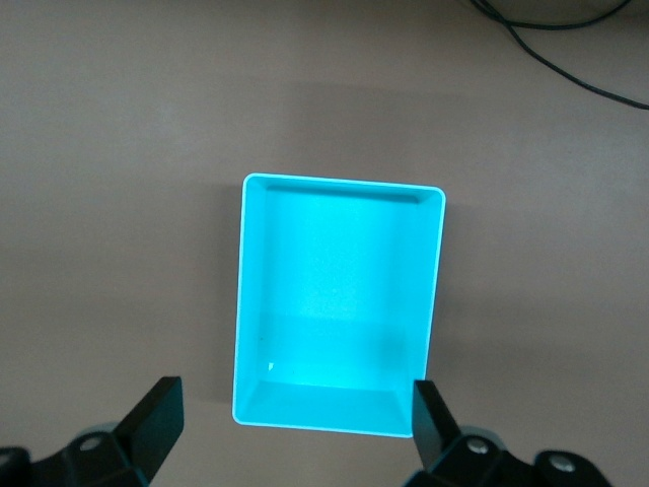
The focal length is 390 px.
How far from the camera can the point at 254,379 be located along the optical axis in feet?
1.877

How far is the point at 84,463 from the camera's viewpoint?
0.098 metres

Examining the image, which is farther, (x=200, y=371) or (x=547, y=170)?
(x=200, y=371)

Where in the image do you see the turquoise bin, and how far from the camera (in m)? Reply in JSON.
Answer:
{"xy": [339, 198], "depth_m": 0.569}

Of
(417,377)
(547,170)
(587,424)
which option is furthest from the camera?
(587,424)

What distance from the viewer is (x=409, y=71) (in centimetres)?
54.7

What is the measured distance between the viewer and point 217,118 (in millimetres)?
561

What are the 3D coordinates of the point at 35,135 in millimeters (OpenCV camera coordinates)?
(-427, -161, 570)

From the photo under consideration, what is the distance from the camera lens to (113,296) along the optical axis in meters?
0.596

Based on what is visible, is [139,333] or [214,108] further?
[139,333]

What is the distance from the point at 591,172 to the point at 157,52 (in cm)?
64.2

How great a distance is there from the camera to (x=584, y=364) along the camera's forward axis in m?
0.589

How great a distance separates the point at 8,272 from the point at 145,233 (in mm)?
225

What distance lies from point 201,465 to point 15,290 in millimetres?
397

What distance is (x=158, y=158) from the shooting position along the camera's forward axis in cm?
57.0

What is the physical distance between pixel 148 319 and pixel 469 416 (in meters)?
0.516

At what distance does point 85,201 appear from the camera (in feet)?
1.901

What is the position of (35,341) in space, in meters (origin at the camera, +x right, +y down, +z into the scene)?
(-0.455, 0.151, 0.607)
